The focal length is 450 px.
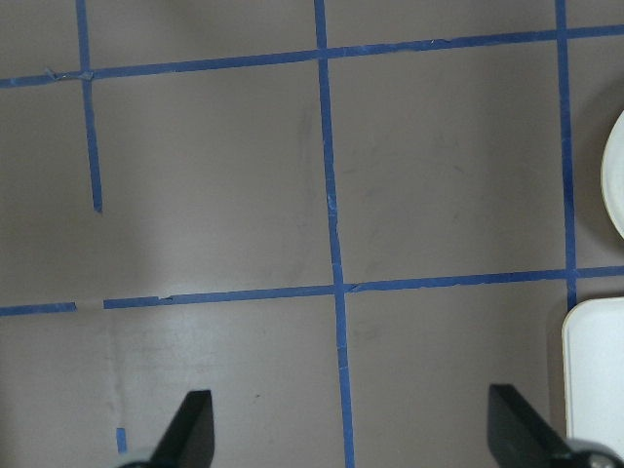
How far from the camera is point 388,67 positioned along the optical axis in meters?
0.446

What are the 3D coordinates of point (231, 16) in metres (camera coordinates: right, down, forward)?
(-0.080, -0.216, 0.445)

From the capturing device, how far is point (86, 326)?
0.481 meters

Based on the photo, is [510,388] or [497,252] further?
[497,252]

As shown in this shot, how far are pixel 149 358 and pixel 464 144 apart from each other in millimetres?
395

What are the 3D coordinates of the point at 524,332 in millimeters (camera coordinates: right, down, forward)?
(217, 101, 467)

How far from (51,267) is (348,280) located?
313 millimetres

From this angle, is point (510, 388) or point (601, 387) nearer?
point (510, 388)

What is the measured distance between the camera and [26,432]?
0.494 meters

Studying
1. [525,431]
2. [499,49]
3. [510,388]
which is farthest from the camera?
[499,49]

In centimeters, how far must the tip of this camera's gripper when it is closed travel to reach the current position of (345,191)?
31.7

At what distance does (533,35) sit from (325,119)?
21.8 centimetres

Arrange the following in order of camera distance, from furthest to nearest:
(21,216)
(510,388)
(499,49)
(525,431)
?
(21,216) > (499,49) > (510,388) > (525,431)

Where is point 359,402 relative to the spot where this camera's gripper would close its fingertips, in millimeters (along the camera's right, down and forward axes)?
(37, 119, 319)

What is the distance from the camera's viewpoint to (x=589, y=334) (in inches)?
18.10

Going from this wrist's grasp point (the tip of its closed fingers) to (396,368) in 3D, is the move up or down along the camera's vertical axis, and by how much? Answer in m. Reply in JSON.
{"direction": "down", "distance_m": 0.081}

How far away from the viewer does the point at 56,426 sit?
49.3cm

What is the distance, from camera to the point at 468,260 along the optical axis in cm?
46.2

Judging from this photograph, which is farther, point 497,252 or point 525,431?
point 497,252

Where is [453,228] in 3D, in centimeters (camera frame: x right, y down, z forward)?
(14.3, -0.7, 45.9)

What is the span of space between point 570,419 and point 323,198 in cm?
34.4

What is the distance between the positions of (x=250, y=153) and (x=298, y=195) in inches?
2.56

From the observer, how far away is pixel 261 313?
1.557 feet

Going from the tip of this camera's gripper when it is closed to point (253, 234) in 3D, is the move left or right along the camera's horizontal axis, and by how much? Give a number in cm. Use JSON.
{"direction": "left", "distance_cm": 7.3}

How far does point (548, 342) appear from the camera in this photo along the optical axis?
46.7 cm

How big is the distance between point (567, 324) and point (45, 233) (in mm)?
546

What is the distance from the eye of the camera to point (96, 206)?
469mm
